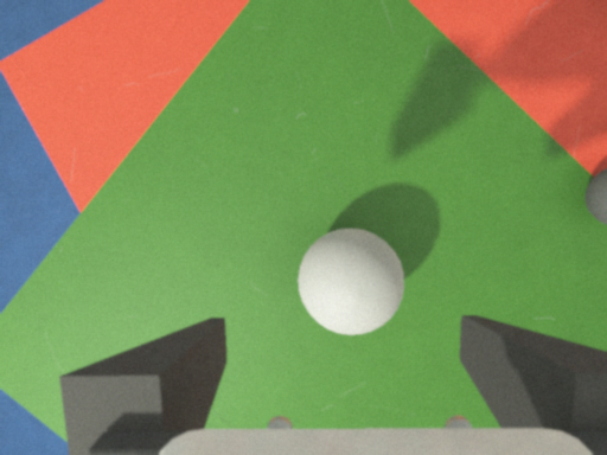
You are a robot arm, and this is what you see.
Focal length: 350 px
The distance from the camera to the ball located at [351, 281] is 0.181 m.
Along the camera's viewing axis, point [71, 321] is 0.257 m out.
Point [32, 379] is farther from the camera than point [357, 266] by 0.081 m.
Of point [31, 268] and point [541, 42], the more remote from the camera is point [31, 268].
The distance separating point [357, 266] and the ball located at [351, 281] is roughly 0.009 m.
Point [70, 365] appears at a camera distance of 0.261 m.
